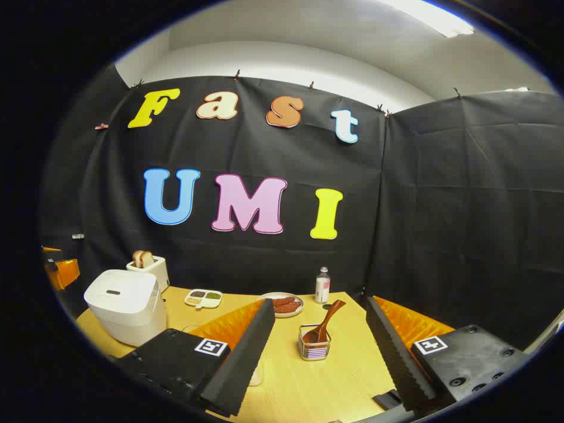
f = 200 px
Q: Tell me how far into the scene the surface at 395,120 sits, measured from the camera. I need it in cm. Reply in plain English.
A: By my estimate, the surface at 395,120 is 111.9 centimetres from the camera.
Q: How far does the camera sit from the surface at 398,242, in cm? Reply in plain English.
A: The z-distance from the camera to the surface at 398,242 is 93.4 centimetres.
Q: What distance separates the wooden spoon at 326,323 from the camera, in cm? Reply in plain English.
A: Relative to the camera, the wooden spoon at 326,323 sits at a depth of 41.3 centimetres.
